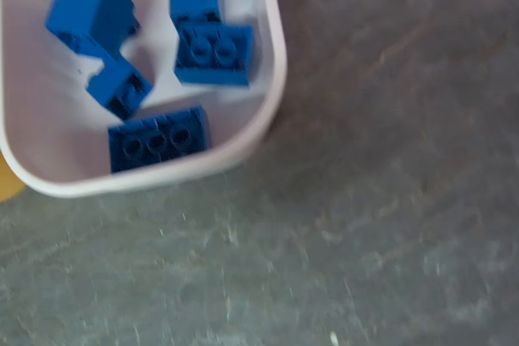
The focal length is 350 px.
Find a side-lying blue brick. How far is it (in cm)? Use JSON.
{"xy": [119, 88], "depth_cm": 22.0}
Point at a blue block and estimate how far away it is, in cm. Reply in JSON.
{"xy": [149, 141], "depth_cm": 21.8}
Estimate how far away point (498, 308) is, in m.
0.184
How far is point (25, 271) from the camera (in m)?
0.249
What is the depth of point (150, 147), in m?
0.217
